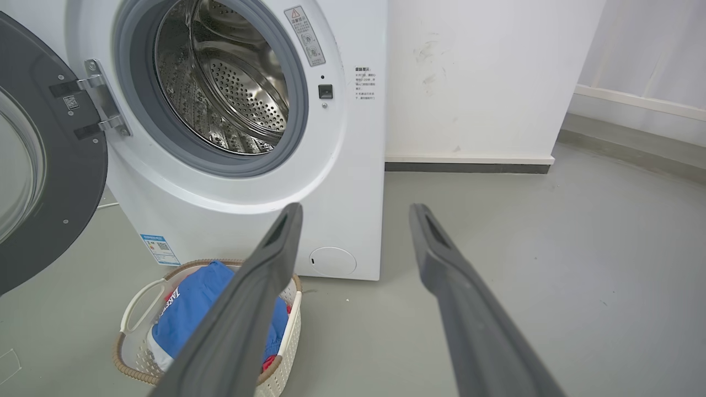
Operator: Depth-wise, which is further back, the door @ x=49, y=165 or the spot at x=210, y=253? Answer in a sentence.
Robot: Measured from the camera, the farther of the door @ x=49, y=165 and the spot at x=210, y=253 is the spot at x=210, y=253.
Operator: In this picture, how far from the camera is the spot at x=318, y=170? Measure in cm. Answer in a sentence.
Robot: The range from the camera to the spot at x=318, y=170 is 52.3 cm.
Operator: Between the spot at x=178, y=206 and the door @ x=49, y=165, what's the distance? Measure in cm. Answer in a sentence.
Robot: Between the spot at x=178, y=206 and the door @ x=49, y=165, the distance is 22.1 cm.
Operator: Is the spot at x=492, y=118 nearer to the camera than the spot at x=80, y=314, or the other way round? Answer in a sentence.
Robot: Between the spot at x=80, y=314 and the spot at x=492, y=118, the one that comes first in depth is the spot at x=80, y=314.
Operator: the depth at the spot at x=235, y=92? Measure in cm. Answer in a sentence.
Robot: Relative to the camera, the spot at x=235, y=92 sits at a depth of 83.7 cm.
